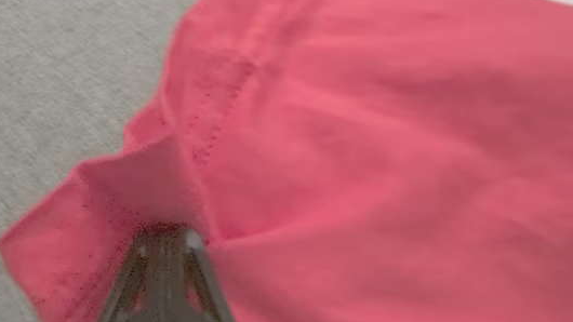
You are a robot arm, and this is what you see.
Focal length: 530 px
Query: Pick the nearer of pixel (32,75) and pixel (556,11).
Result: pixel (32,75)
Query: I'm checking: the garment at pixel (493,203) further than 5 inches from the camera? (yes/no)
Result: yes
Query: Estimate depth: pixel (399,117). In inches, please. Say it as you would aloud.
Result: eight inches
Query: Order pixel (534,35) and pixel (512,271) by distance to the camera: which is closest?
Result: pixel (512,271)
